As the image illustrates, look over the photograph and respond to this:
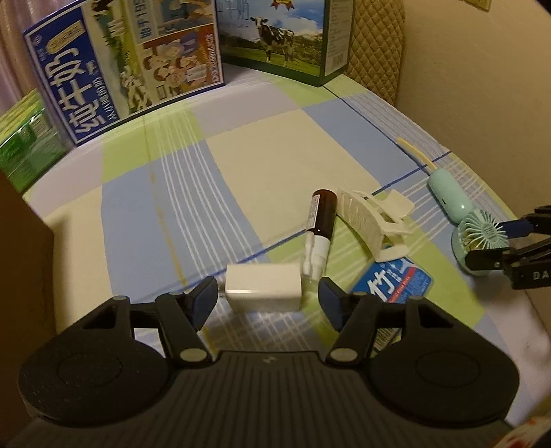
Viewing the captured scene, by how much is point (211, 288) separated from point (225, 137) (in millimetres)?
227

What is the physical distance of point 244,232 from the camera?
0.23 m

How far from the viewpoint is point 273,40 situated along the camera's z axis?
14.18 inches

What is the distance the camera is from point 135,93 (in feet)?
1.06

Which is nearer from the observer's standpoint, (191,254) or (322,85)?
(191,254)

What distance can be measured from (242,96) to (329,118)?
14.1 centimetres

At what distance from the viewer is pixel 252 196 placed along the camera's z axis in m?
0.26

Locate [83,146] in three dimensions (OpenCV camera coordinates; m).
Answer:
(-0.299, -0.114, 0.322)

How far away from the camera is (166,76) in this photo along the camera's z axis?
33.0 cm

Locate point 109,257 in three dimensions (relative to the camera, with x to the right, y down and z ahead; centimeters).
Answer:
(-15.8, 3.9, 21.6)

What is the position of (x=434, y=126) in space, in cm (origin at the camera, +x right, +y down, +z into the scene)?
(57.7, -31.6, 71.9)

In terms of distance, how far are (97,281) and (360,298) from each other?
229 mm

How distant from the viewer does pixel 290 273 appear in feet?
0.55

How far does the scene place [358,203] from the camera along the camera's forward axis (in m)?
0.20

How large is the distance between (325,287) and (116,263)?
0.20 m

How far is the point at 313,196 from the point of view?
0.23 meters

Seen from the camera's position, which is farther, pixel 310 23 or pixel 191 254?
pixel 310 23

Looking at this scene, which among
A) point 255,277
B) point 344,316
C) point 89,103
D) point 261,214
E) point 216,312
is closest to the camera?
point 344,316

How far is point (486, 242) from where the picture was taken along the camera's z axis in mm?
173

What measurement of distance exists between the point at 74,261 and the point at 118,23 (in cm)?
30.7

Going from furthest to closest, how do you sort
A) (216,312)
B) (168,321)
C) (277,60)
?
(277,60) → (216,312) → (168,321)

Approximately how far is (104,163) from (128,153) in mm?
39

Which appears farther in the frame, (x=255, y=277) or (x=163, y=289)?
(x=163, y=289)
